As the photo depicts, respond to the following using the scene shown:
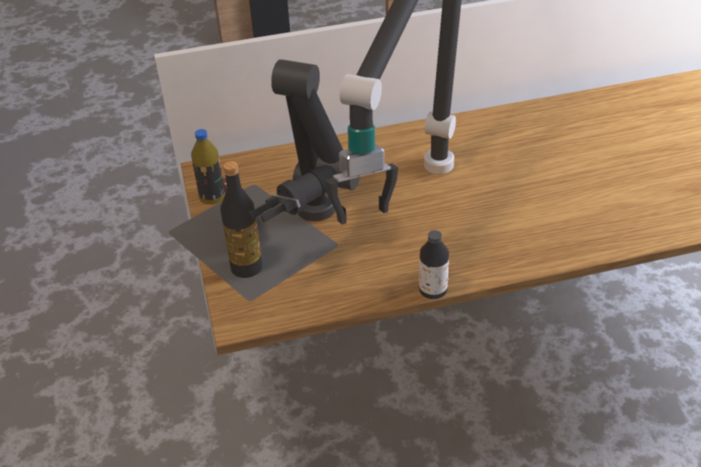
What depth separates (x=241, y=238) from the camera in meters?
2.021

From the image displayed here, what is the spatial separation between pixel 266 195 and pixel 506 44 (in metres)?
0.811

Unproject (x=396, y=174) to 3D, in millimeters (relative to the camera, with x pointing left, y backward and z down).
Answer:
(-96, -1856, -121)

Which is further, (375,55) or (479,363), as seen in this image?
(479,363)

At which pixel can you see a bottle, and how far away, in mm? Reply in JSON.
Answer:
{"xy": [239, 227], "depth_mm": 1999}

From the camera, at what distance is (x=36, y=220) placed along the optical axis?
3.602 meters

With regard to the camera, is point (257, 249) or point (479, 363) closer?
point (257, 249)

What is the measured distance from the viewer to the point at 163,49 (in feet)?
15.048

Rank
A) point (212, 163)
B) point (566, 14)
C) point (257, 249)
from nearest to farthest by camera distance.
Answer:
point (257, 249), point (212, 163), point (566, 14)

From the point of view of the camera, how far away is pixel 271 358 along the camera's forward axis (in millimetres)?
3011

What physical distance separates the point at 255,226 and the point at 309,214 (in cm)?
23.0

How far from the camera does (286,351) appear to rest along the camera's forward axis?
303.2 cm

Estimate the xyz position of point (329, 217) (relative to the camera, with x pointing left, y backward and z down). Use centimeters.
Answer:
(5.2, -224.8, -4.1)

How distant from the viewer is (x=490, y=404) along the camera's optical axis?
111.59 inches

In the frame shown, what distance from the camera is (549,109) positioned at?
8.455ft

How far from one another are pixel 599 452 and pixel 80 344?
1.742m

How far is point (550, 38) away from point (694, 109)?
45.4cm

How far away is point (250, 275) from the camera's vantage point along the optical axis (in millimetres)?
2100
